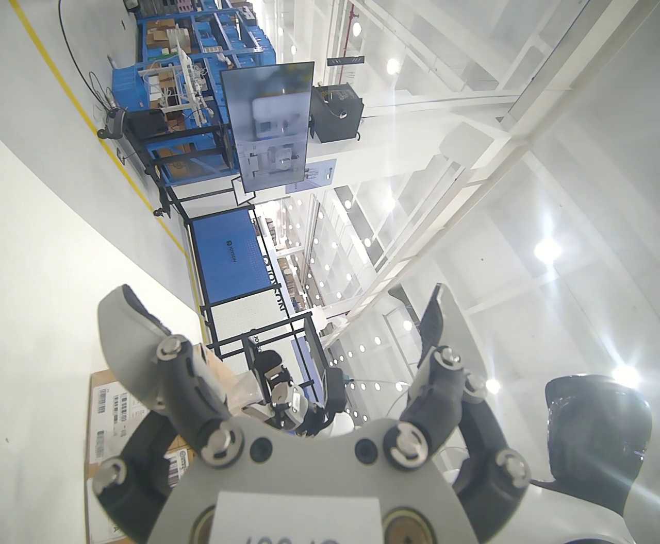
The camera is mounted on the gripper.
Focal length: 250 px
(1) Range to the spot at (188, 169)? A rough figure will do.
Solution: It's 323 cm away.
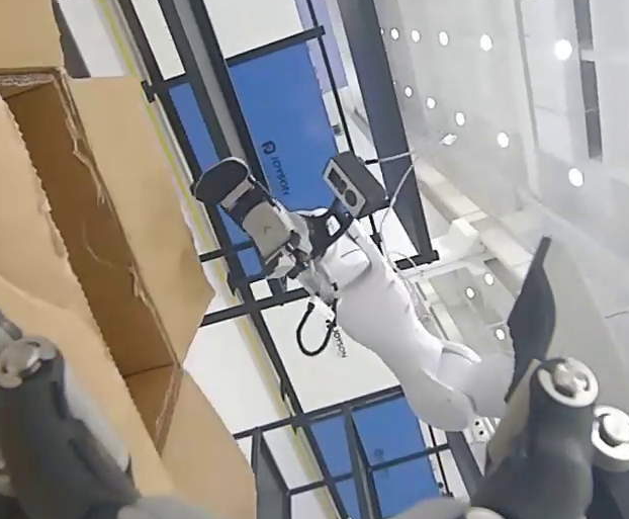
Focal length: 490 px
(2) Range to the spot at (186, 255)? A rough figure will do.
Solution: It's 46 cm away.
